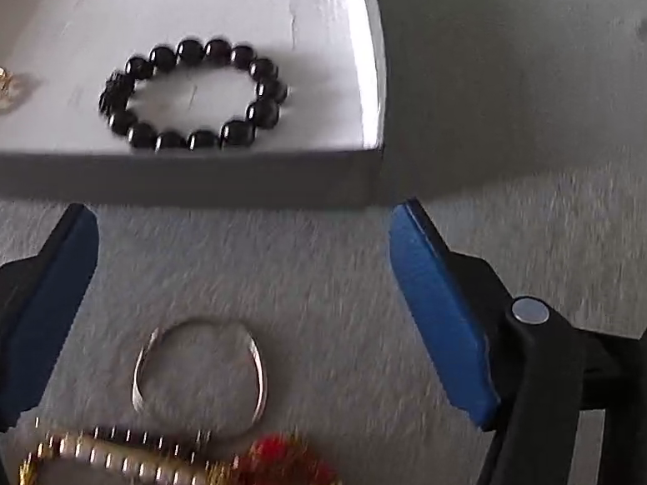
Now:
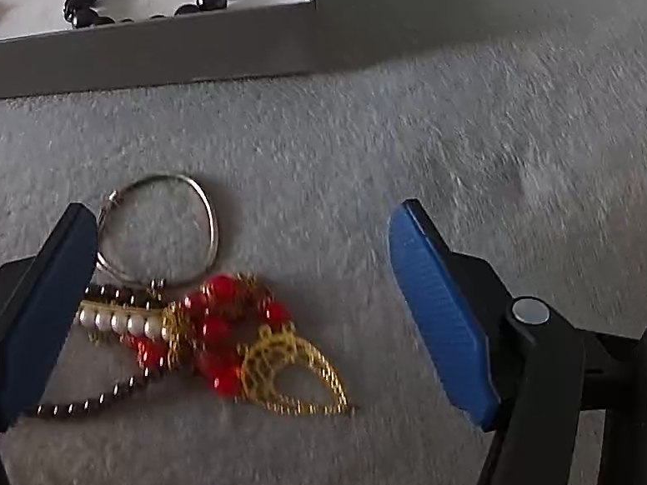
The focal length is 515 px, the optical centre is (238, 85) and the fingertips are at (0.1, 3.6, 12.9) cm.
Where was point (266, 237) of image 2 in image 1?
[317, 393]
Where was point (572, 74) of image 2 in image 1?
[628, 213]
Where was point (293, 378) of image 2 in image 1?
out of view
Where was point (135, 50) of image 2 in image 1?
[183, 178]
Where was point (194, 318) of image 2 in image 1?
[242, 477]
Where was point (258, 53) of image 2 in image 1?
[316, 192]
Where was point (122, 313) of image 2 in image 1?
[168, 466]
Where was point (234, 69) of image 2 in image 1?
[288, 201]
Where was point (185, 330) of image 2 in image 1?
out of view
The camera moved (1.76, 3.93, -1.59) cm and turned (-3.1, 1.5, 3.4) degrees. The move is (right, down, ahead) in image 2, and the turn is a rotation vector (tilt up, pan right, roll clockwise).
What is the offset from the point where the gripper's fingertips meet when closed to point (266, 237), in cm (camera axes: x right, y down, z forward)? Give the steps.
In image 1: (317, 393)
Lens distortion: too large to triangulate
Depth by eye ≈ 16.3 cm
Right of the camera ≈ 0.9 cm
Down from the camera ≈ 5.0 cm
Offset = (right, down, depth) - fingertips = (0.9, 5.0, 16.3) - (0.1, 3.6, 12.9) = (0.8, 1.4, 3.4) cm
Between the fingers? no
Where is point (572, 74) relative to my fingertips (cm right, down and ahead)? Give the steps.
In image 1: (628, 213)
Lens distortion: too large to triangulate
Depth by eye ≈ 18.6 cm
Right of the camera ≈ 14.2 cm
Down from the camera ≈ -0.5 cm
Offset = (right, down, depth) - fingertips = (14.2, -0.5, 18.6) - (0.1, 3.6, 12.9) = (14.1, -4.1, 5.7) cm
Between the fingers? no
